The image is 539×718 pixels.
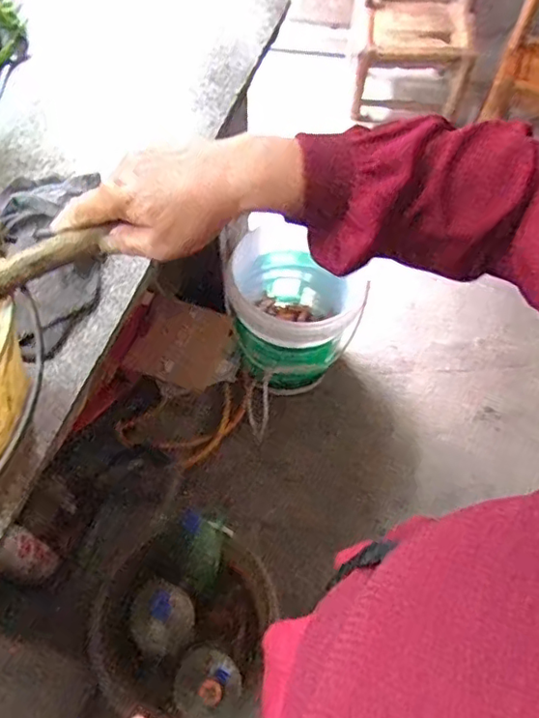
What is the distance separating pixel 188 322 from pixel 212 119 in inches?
22.68

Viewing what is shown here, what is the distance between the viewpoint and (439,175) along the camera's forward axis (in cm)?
35.3

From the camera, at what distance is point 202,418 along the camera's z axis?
1399 mm

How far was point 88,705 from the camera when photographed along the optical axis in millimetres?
1036

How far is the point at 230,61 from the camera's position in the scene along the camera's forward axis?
0.893m

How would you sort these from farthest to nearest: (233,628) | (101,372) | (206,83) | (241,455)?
1. (241,455)
2. (101,372)
3. (233,628)
4. (206,83)

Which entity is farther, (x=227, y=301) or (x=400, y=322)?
(x=400, y=322)

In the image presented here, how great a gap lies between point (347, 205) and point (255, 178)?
0.186 feet

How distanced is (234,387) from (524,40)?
1248 millimetres

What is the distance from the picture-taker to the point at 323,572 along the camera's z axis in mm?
1327

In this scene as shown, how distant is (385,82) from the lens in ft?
6.965

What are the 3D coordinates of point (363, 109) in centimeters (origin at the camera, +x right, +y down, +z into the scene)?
(31.5, -83.6, 199.1)

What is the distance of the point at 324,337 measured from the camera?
4.133 feet

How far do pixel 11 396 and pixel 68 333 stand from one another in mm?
168

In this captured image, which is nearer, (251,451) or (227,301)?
(227,301)

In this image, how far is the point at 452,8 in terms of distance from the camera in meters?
1.868

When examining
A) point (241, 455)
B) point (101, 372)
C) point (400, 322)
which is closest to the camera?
point (101, 372)

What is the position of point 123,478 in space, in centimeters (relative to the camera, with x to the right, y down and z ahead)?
(-32.8, 26.7, 133.6)

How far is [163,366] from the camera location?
1340 millimetres

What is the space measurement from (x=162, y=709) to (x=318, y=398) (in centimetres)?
74.6

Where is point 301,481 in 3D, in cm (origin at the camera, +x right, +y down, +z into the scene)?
(7.5, 28.8, 142.5)

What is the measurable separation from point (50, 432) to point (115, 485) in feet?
2.536

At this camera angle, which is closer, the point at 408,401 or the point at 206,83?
the point at 206,83
